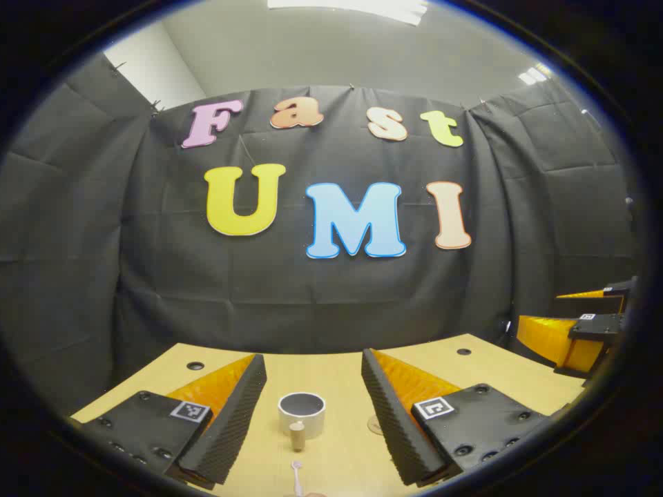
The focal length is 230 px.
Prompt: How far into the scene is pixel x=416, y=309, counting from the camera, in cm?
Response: 69.2 centimeters

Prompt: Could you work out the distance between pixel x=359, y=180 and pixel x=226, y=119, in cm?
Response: 58.6 centimeters

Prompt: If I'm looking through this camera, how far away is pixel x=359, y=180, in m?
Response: 0.684 meters

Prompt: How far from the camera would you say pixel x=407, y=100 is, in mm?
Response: 730 millimeters

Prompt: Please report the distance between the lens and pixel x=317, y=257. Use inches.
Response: 26.0 inches

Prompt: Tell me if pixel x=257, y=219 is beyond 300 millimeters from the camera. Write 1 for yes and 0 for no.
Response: 1

